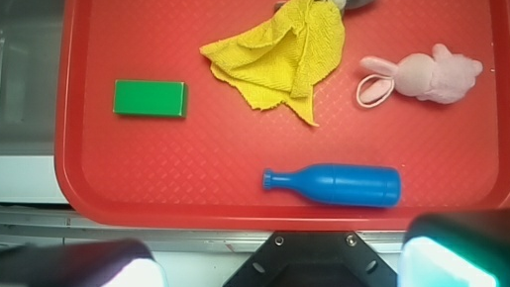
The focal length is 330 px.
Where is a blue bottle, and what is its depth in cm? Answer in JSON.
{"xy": [333, 185], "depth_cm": 25.8}
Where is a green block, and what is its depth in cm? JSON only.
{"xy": [150, 97], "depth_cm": 27.1}
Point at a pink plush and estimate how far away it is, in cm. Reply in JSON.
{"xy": [426, 74], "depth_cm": 25.8}
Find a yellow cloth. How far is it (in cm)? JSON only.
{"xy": [281, 58], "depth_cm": 26.8}
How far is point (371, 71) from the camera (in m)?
0.274
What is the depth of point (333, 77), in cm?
28.4
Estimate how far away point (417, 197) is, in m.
0.280
